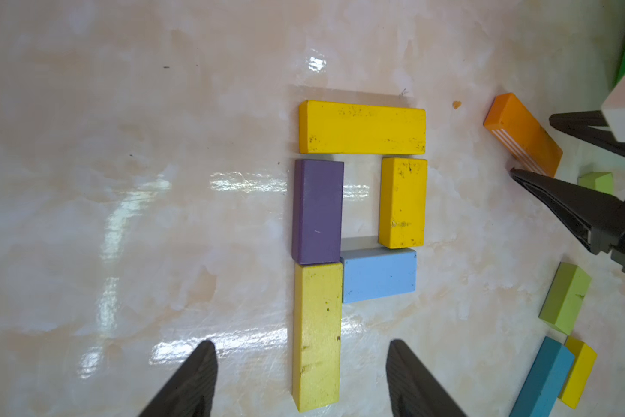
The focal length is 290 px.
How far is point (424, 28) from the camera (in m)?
0.21
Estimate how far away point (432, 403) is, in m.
0.07
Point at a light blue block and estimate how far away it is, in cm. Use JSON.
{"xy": [379, 269], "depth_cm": 19.7}
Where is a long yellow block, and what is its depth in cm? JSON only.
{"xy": [342, 128], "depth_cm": 17.9}
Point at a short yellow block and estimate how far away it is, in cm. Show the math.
Position in the image: (402, 214)
Edge pixels: (400, 247), (404, 158)
Size in the image = √((404 − 400)² + (247 − 158)²) = 89 px
Actual size ≈ 5.9 cm
Depth = focal length × actual size ÷ size in the image = 290 × 5.9 ÷ 89 = 19.2 cm
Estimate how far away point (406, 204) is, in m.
0.20
